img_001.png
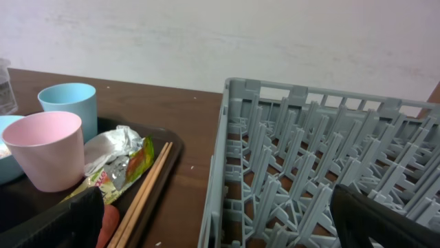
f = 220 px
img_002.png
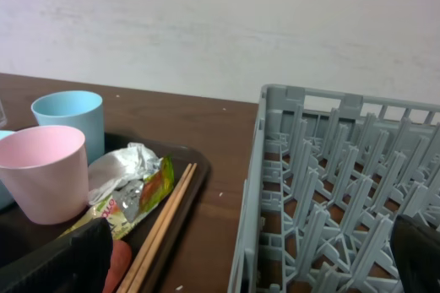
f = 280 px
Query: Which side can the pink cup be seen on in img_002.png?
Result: left
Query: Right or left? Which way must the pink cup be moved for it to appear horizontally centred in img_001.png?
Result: right
